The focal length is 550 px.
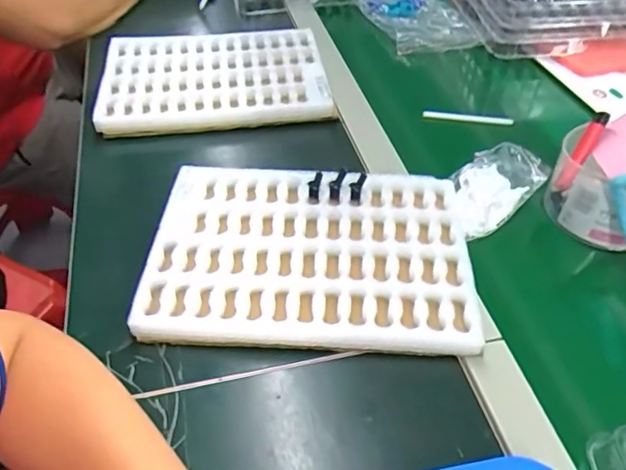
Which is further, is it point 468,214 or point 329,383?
point 468,214

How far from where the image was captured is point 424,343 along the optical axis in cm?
42.4

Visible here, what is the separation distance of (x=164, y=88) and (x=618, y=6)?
1.999ft

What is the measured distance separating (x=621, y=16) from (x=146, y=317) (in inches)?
28.62

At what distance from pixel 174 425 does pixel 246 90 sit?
40.7 centimetres

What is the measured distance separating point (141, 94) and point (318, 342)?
38.7 cm

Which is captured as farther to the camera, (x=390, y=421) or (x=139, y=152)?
(x=139, y=152)

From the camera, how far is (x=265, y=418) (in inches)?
15.50

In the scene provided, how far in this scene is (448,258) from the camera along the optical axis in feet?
1.583

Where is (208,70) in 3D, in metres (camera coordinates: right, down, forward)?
(-0.131, -0.206, 0.678)

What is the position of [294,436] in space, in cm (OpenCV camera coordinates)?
(-1.3, 14.1, 38.8)

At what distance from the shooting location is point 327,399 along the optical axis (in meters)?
0.412

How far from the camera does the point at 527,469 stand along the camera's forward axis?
348 millimetres

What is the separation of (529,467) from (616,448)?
0.072m

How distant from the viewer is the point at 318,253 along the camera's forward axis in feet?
1.550

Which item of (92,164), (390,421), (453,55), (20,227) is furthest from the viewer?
(20,227)

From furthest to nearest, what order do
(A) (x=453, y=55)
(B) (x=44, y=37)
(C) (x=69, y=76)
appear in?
(C) (x=69, y=76) → (A) (x=453, y=55) → (B) (x=44, y=37)

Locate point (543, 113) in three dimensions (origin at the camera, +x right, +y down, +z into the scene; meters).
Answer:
(0.344, -0.182, 0.822)

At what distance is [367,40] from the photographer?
795 mm

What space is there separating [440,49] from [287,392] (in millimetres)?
558

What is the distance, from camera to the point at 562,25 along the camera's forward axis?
0.728 m

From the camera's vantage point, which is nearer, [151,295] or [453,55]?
[151,295]

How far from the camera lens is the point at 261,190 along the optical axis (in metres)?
0.527
